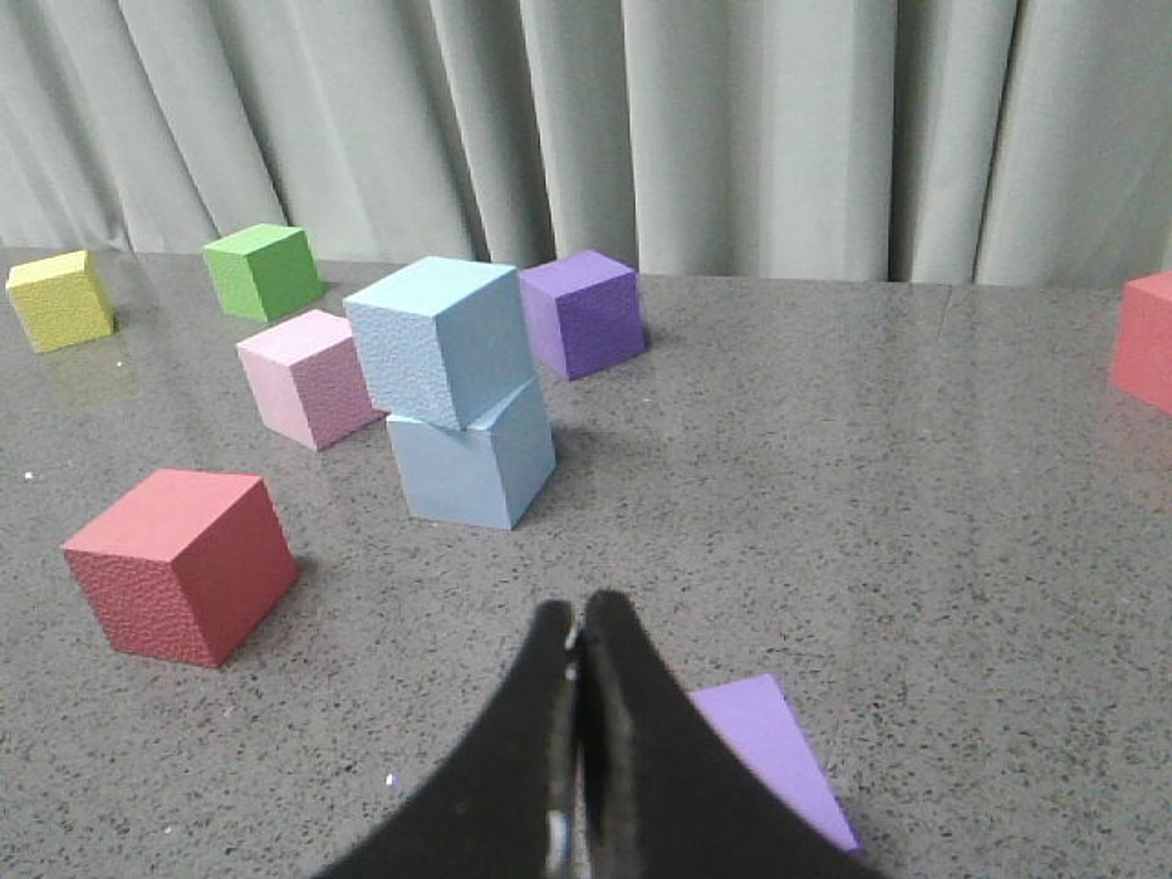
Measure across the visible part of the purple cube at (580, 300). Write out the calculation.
Actual size ~ 7.9 cm
Endpoints: (566, 258), (603, 369)
Size in pixels = sqrt((603 - 566)**2 + (369 - 258)**2) = 117 px
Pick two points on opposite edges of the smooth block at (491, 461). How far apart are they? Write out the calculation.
Actual size ~ 8.3 cm
Endpoints: (401, 483), (554, 447)
Size in pixels = sqrt((554 - 401)**2 + (483 - 447)**2) = 157 px
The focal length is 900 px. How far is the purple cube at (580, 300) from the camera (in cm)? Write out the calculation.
Distance from the camera = focal length * actual size / size in pixels = 900 * 7.9 / 117 = 60.8 cm
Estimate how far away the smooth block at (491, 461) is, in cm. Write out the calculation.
Distance from the camera = focal length * actual size / size in pixels = 900 * 8.3 / 157 = 47.6 cm
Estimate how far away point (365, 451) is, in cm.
54.3
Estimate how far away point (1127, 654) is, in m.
0.34
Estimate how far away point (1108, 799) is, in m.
0.29
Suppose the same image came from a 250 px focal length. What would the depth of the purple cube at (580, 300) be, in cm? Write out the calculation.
Distance from the camera = focal length * actual size / size in pixels = 250 * 7.9 / 117 = 16.9 cm
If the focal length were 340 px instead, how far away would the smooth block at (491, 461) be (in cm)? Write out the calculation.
Distance from the camera = focal length * actual size / size in pixels = 340 * 8.3 / 157 = 18.0 cm
